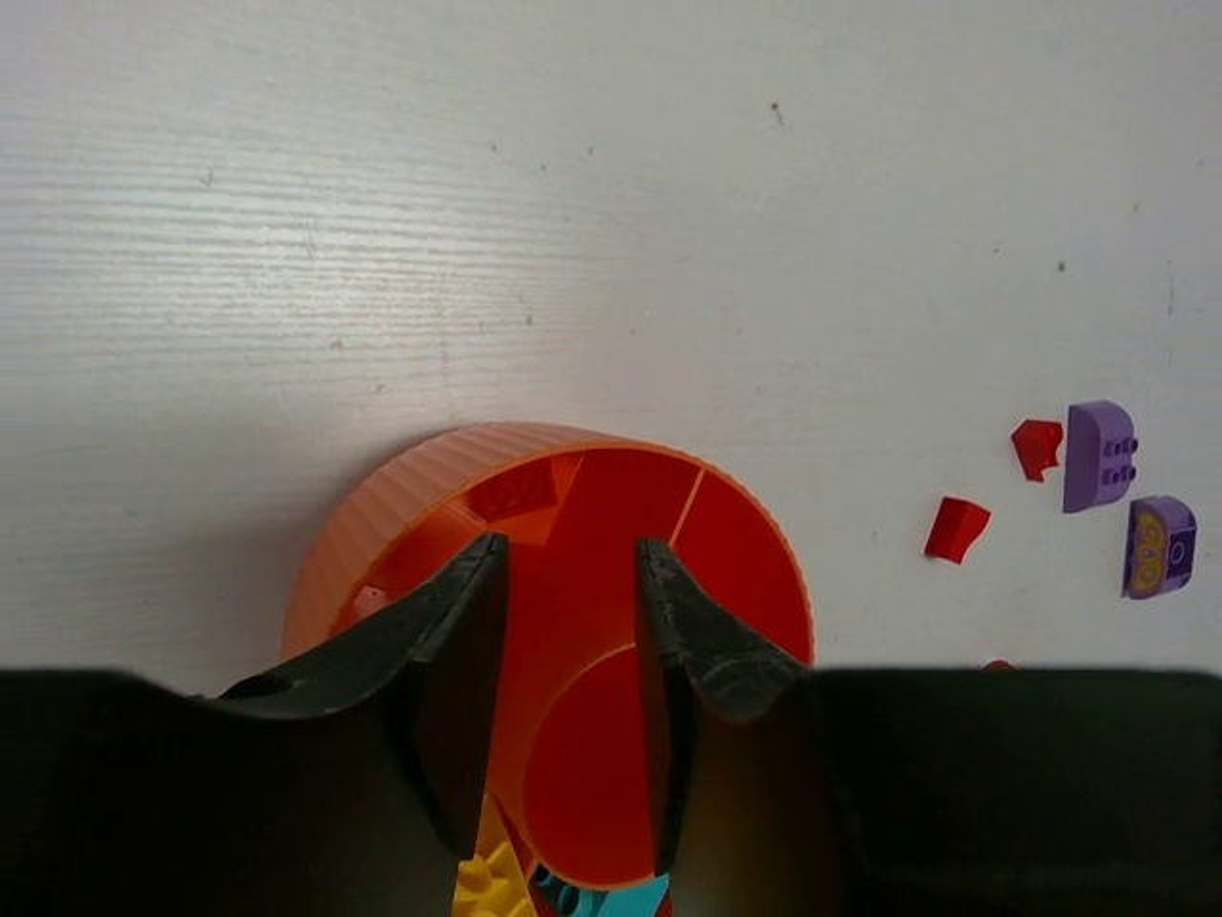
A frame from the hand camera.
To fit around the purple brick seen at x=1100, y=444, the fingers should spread 3.5 cm.
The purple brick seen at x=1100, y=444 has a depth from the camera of 41.1 cm.
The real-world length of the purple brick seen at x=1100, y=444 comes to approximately 5.9 cm.
